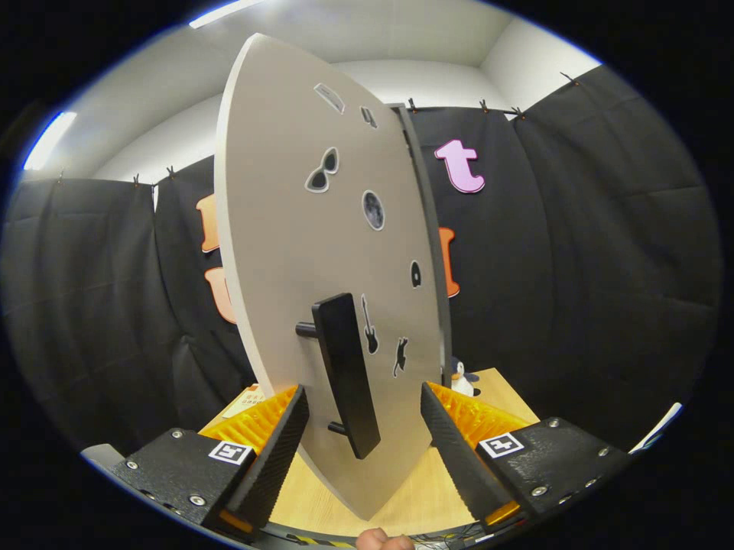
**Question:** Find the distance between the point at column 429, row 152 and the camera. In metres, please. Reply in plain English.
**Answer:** Looking through the camera, the point at column 429, row 152 is about 0.873 metres away.

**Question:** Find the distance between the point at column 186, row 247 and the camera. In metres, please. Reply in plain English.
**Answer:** Looking through the camera, the point at column 186, row 247 is about 0.951 metres away.

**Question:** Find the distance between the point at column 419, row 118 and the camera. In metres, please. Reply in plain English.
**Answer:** Looking through the camera, the point at column 419, row 118 is about 0.853 metres away.

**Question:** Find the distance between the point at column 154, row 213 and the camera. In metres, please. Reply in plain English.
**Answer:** Looking through the camera, the point at column 154, row 213 is about 0.951 metres away.

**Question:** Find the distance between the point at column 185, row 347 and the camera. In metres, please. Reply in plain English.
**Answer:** Looking through the camera, the point at column 185, row 347 is about 0.992 metres away.

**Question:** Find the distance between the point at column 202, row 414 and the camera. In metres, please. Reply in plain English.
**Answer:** Looking through the camera, the point at column 202, row 414 is about 0.949 metres away.

